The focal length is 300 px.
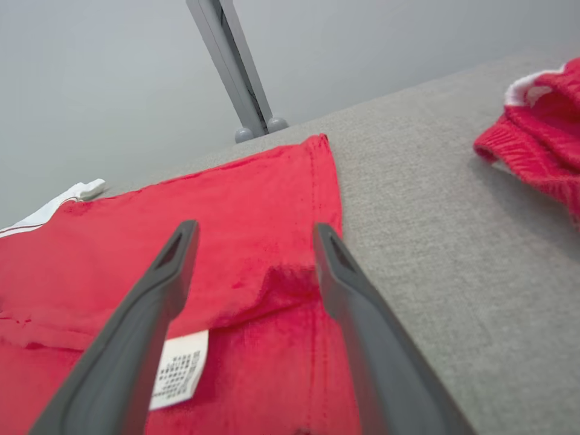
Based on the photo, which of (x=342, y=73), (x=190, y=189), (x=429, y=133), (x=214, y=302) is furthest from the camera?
(x=342, y=73)

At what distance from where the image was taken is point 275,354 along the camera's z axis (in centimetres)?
12.8

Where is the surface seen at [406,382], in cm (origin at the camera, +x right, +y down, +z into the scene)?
(2.2, 3.2, 6.0)

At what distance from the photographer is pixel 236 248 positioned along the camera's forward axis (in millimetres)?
182

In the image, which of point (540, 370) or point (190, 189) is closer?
point (540, 370)

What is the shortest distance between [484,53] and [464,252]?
528 millimetres

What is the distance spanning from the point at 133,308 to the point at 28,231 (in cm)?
34.9

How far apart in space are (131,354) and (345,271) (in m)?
0.057

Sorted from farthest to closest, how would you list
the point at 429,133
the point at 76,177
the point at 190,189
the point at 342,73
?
the point at 76,177
the point at 342,73
the point at 190,189
the point at 429,133

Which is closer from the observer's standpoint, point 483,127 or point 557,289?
point 557,289

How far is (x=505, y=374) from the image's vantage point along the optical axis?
10.9 cm

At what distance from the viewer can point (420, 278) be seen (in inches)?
5.53

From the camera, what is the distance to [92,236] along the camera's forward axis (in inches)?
9.59

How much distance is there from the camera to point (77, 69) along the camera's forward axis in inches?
19.06

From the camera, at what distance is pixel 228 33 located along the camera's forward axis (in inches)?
19.21

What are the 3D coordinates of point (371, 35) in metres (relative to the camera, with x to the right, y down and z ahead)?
(0.132, -0.295, 0.488)

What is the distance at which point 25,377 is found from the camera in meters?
0.159

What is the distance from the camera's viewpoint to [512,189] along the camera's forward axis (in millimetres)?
162

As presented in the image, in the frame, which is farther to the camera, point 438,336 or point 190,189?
point 190,189

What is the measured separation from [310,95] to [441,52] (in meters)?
0.224

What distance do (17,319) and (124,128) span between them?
48.4 centimetres

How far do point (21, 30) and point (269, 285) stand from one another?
631 mm

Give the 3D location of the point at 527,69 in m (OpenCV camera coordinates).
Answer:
(0.196, -0.122, 0.256)
